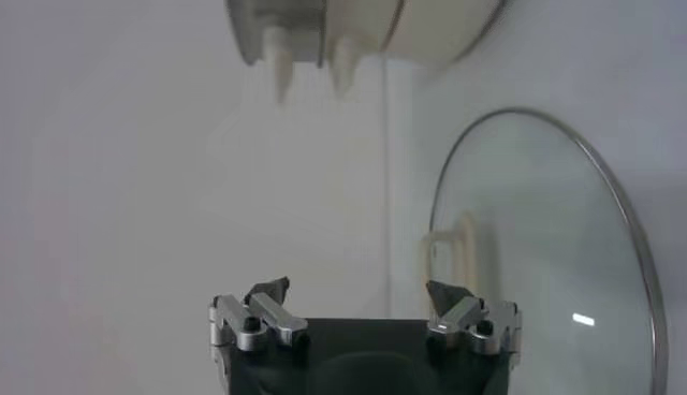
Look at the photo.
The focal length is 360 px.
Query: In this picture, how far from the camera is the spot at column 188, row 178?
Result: I'd estimate 62.0 centimeters.
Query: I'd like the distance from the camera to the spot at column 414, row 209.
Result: Roughly 51.5 centimeters.
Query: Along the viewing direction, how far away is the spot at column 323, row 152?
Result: 64.6 centimeters or so.
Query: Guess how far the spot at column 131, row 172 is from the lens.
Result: It's about 60.9 centimeters away.
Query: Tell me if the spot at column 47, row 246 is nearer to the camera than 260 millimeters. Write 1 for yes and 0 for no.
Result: 0
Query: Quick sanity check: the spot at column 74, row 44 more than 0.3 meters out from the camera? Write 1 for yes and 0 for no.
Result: 1
